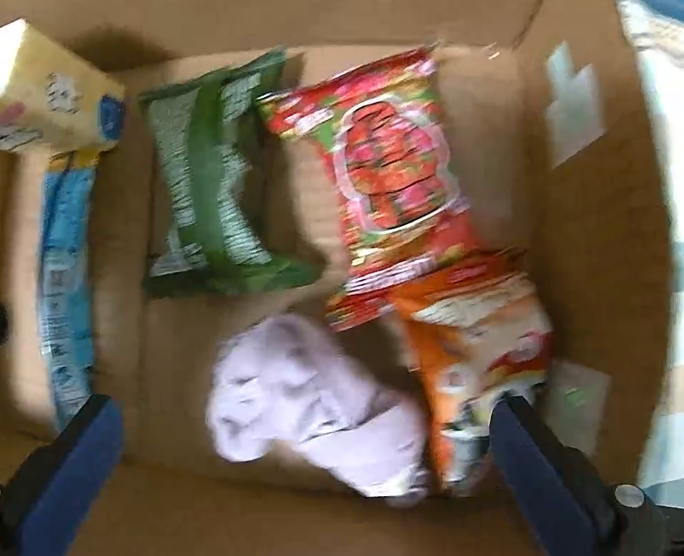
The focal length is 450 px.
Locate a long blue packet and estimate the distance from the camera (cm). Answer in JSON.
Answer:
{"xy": [66, 274], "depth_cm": 19.8}

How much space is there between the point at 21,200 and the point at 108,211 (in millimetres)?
75

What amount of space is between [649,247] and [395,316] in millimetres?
124

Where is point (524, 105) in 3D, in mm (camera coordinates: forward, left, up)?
(208, -98, 89)

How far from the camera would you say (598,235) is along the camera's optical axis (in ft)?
0.472

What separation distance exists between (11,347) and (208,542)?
0.604 feet

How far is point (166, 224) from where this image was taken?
222mm

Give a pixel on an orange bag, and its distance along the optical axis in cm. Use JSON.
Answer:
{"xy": [475, 353], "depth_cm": 15.4}

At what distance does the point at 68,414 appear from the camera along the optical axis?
0.645 ft

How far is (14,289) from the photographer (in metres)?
0.227

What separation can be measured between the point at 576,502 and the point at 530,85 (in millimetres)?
195

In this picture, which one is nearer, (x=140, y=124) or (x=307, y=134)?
(x=307, y=134)

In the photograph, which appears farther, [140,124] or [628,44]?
[140,124]

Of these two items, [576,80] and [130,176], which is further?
[130,176]

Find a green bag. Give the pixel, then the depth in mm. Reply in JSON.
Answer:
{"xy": [212, 194], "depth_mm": 170}

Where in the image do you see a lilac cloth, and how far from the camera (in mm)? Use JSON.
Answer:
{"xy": [309, 404], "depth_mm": 165}

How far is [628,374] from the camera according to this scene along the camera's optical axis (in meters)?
0.120

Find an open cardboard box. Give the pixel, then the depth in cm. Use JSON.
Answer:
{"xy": [237, 548], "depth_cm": 15.2}

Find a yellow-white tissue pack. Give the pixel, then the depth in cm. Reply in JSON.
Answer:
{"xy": [28, 93], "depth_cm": 14.4}

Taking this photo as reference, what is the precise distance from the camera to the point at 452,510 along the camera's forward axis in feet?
0.621

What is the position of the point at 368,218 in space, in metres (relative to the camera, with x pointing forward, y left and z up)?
(0.180, -0.011, 0.024)

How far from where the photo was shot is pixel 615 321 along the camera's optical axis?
13.1cm

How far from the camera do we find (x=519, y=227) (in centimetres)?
20.8
